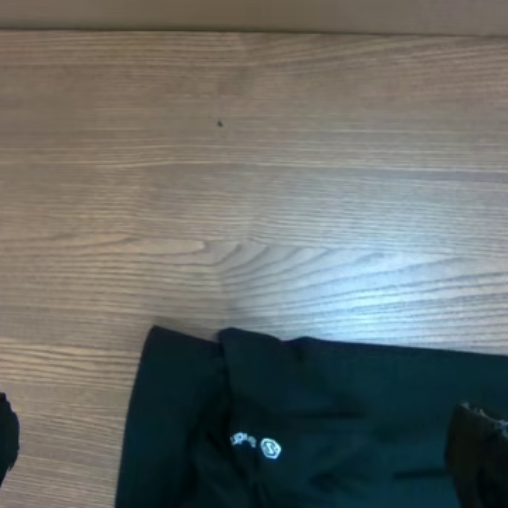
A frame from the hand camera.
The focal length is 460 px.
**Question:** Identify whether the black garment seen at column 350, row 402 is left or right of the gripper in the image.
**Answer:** right

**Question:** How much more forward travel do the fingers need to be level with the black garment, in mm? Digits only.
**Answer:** 260

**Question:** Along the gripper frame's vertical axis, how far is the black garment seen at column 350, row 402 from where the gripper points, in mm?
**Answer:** 247 down

